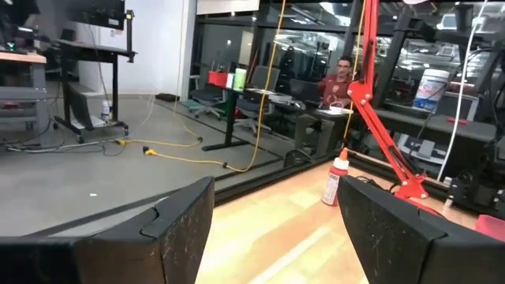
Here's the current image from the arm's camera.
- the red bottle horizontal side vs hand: right
